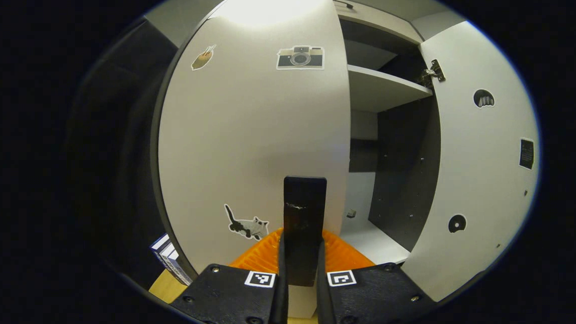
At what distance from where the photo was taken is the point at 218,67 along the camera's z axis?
0.170 metres

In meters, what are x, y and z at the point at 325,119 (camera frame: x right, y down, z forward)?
(0.042, -0.054, 0.172)

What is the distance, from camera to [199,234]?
0.190 meters

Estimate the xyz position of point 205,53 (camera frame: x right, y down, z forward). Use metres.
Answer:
(-0.131, -0.184, 0.166)

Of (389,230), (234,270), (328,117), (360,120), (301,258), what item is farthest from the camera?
(360,120)

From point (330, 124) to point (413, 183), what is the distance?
0.996 feet

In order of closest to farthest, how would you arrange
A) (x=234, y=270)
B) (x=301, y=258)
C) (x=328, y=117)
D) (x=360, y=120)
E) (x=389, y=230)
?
1. (x=234, y=270)
2. (x=301, y=258)
3. (x=328, y=117)
4. (x=389, y=230)
5. (x=360, y=120)

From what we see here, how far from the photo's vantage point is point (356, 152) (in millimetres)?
487

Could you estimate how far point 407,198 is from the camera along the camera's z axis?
0.317 meters

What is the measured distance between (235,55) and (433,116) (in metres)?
0.387

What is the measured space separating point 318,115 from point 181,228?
0.265 m

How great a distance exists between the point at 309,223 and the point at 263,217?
0.087m

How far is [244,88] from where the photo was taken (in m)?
0.173

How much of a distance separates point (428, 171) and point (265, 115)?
345 millimetres

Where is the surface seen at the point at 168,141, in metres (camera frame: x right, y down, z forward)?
(-0.166, -0.030, 0.176)

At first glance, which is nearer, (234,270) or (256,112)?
(234,270)

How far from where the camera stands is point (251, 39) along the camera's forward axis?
16.7 cm

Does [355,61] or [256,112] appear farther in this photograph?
[355,61]

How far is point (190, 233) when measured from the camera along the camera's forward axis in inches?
7.47

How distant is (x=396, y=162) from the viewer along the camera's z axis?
37.5 centimetres

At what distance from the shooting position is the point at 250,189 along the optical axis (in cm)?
18.2

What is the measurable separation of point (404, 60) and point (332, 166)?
40.7cm

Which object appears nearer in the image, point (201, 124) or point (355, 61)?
point (201, 124)
